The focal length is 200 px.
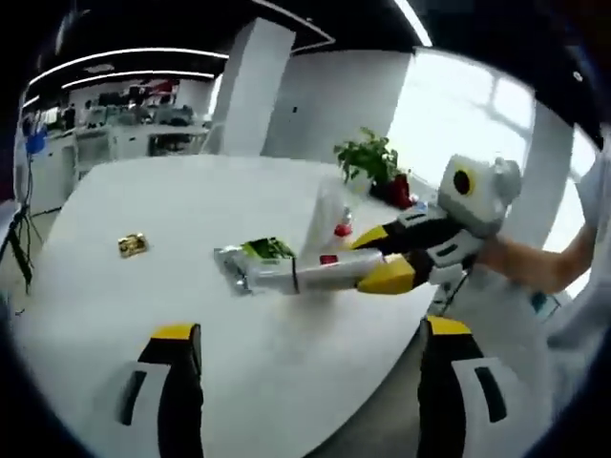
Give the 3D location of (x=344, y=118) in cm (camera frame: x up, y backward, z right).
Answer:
(158.0, -256.4, 50.0)

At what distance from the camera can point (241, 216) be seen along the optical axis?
50.5 cm

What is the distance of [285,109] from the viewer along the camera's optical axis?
3.171 metres

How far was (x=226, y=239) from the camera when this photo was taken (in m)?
0.402

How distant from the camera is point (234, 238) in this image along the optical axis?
0.415 meters

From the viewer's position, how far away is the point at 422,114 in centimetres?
188.3

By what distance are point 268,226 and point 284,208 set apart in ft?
0.464

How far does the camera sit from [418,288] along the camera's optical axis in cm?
43.7

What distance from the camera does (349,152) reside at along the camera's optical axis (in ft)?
3.306

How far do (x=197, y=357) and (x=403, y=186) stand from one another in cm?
117.6

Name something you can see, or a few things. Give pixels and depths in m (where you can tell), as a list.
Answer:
- potted green plant (368, 157): 0.957 m
- bright window (458, 114)
- square white pillar (250, 91): 2.265 m
- broad white rounded table (191, 248): 0.344 m

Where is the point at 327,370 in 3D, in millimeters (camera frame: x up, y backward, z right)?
(-187, -218, 25)

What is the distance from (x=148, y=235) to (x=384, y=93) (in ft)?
9.378

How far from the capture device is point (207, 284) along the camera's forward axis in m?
0.286

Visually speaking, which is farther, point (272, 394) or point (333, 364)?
point (333, 364)

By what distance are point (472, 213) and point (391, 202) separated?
0.987 m

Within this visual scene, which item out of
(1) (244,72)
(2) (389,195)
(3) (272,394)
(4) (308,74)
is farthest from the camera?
(4) (308,74)

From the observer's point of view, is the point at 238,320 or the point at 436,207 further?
the point at 238,320
